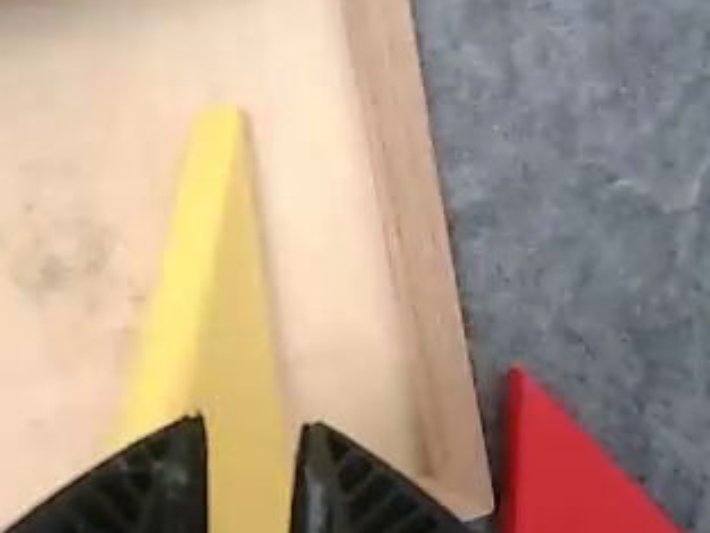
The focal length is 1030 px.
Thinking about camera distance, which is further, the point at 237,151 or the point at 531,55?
the point at 531,55

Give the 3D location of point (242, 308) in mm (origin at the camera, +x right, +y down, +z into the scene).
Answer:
(-19, 7, 177)

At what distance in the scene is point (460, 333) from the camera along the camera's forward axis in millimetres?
200

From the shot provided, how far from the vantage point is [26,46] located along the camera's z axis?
0.17 m

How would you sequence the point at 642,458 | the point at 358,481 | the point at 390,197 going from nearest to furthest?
the point at 358,481
the point at 390,197
the point at 642,458

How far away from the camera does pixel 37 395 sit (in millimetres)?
178

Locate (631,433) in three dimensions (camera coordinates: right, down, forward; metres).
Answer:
(0.059, 0.036, 0.228)

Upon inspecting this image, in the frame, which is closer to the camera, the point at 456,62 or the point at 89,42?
the point at 89,42

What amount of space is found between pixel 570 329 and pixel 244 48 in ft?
0.30

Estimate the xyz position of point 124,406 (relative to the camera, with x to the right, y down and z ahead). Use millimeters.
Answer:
(-41, 25, 180)

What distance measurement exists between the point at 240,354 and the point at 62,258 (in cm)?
3.5

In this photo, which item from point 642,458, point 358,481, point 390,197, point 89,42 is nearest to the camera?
point 358,481

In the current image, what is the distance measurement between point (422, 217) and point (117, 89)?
0.197 feet

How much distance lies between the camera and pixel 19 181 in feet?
0.56

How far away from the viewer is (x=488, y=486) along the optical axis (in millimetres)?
207

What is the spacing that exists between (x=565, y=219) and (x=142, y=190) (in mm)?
86

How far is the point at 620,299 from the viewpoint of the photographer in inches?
8.67

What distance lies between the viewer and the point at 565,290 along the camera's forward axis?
0.22 metres

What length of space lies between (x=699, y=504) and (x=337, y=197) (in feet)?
0.38

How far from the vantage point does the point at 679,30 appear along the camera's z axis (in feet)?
0.70

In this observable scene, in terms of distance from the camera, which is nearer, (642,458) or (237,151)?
(237,151)

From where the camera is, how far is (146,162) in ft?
0.58
